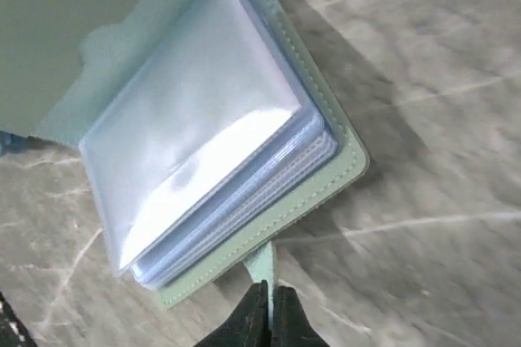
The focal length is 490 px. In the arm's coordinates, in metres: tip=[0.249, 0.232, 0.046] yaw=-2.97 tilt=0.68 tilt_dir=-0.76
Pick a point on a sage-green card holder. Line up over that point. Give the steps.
Sage-green card holder: at (11, 48)
Spot straight below the gripper: (320, 255)
Gap right in the image: about -0.082 m
Gap up in the image: about 0.072 m
Image right, in the arm's axes = (cos(yaw), sin(yaw)) = (cos(-2.97), sin(-2.97)) = (-0.985, -0.171)
Image up, in the arm's axes = (-sin(yaw), cos(yaw)) = (0.171, -0.985)
Move = gap right * image right + gap up * image up = -0.082 * (-0.985, -0.171) + 0.072 * (0.171, -0.985) = (0.093, -0.057) m
New position = tip + move = (0.249, 0.232) + (0.093, -0.057) = (0.342, 0.175) m
Length of the move = sqrt(0.093^2 + (-0.057)^2) = 0.109 m
Lined up before moving (within 0.02 m)? 0.109 >= 0.02, so no
